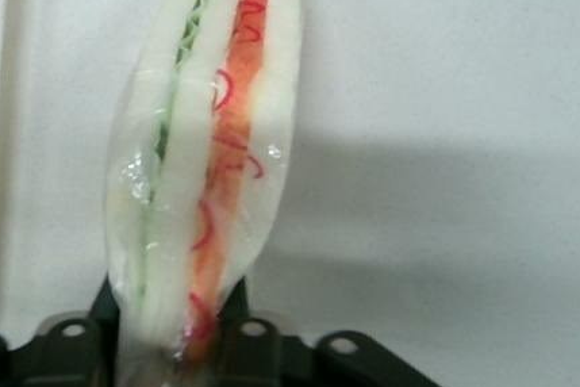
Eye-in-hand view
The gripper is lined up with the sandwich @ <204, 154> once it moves 1 cm right and 5 cm up.
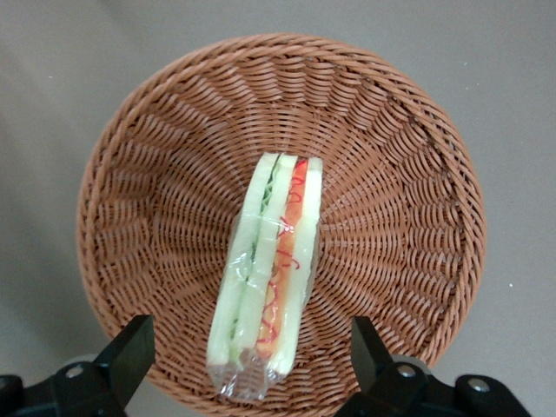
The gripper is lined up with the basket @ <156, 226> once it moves 9 cm left and 2 cm up.
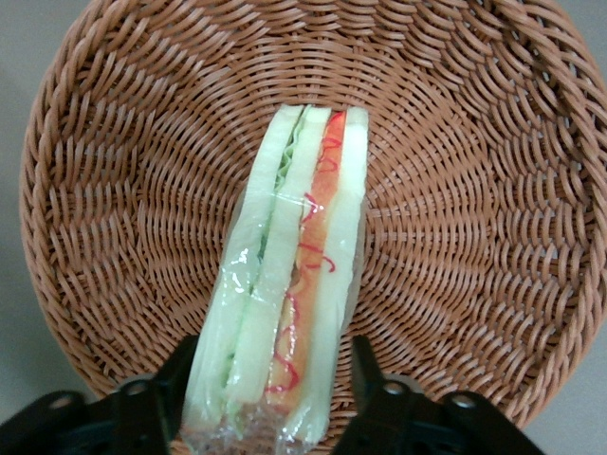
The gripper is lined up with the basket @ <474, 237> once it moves 11 cm right and 4 cm up.
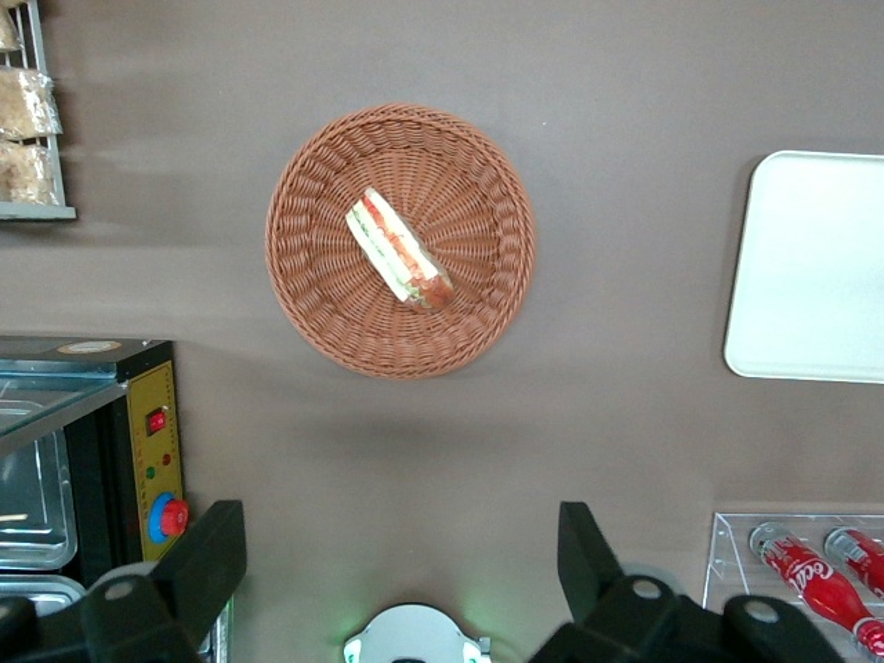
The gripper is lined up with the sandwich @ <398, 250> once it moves 3 cm left and 8 cm up.
